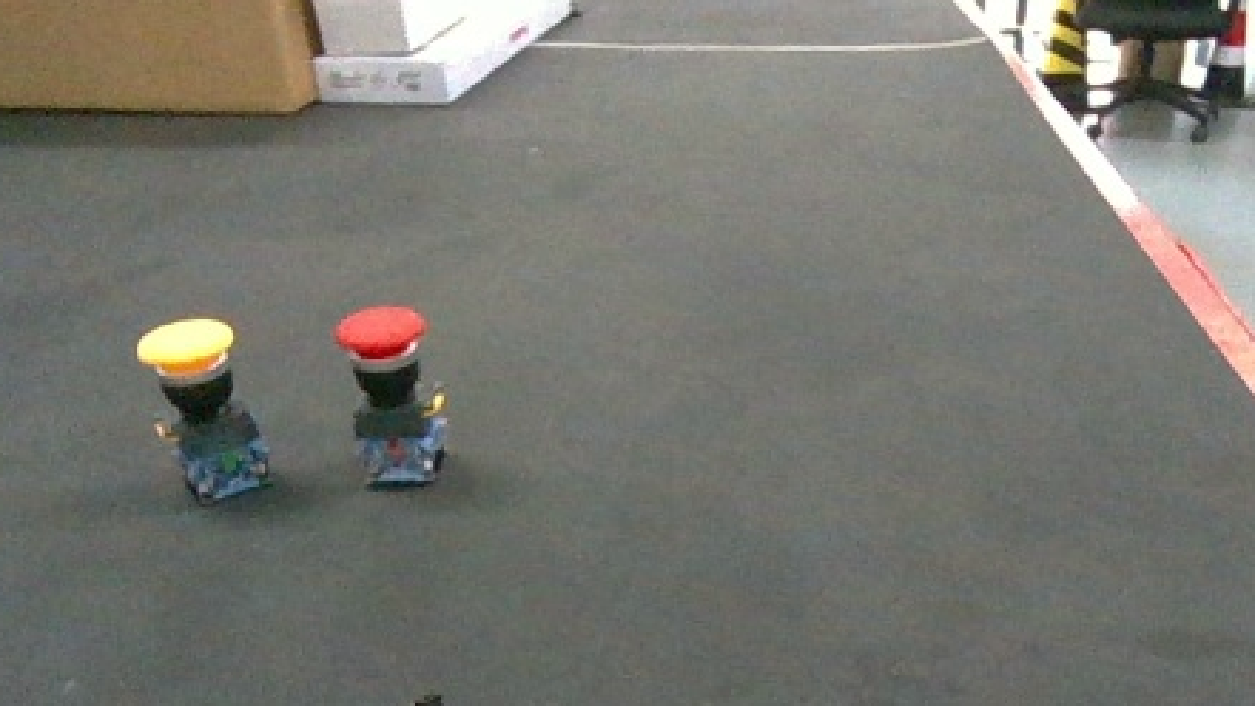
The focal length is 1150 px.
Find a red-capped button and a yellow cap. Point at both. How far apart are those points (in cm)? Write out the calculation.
Red-capped button: at (374, 334), depth ≈ 50.2 cm
Yellow cap: at (186, 348), depth ≈ 49.2 cm
Gap across the image ≈ 7.8 cm
Depth gap = 50.2 - 49.2 = 1.0 cm
Straight-line distance = sqrt(gap across the image^2 + depth gap^2) = sqrt(7.8^2 + 1.0^2) = 7.9 cm
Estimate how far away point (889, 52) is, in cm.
142.0
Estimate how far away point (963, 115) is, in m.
1.150
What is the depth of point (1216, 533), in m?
0.517
